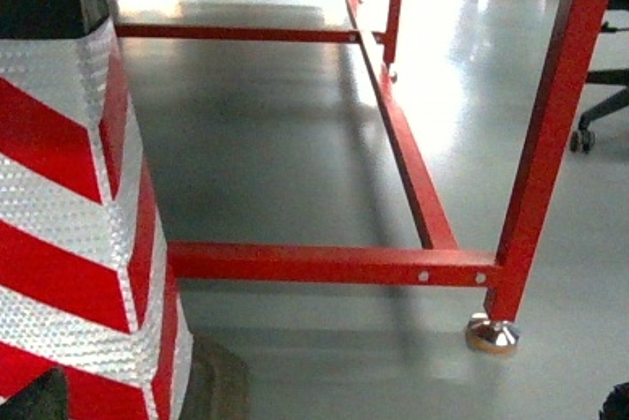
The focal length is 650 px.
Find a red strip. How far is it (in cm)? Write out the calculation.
Position in the image: (4, 117)
Opposite edges: (13, 158), (45, 105)
Apparent span = √((45 - 13)² + (158 - 105)²) = 62 px
True span ≈ 5.3 cm
Depth = focal length · true span / apparent span = 650 · 5.3 / 62 = 55.6 cm
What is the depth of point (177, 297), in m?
0.760
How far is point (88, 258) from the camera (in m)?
0.573
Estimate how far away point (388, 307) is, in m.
1.040
